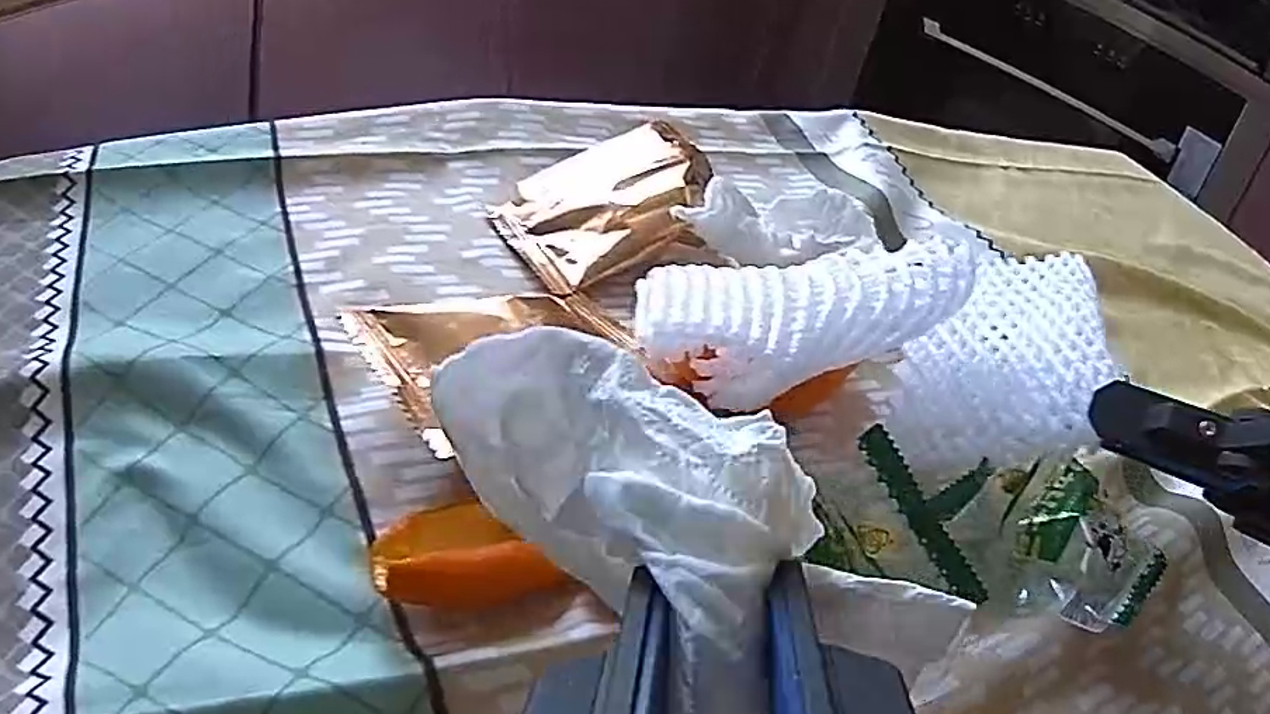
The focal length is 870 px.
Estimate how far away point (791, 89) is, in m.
1.684
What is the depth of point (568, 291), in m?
0.306
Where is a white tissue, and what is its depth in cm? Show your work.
Pixel: (579, 450)
Endpoints: (592, 589), (789, 455)
Apparent span = sqrt((789 - 592)^2 + (589 - 455)^2) = 238 px
Real span: about 3.4 cm
Distance from the camera = focal length * real span / apparent span = 870 * 3.4 / 238 = 12.4 cm
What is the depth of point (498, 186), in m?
0.359
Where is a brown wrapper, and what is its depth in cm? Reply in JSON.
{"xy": [587, 215], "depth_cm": 33.4}
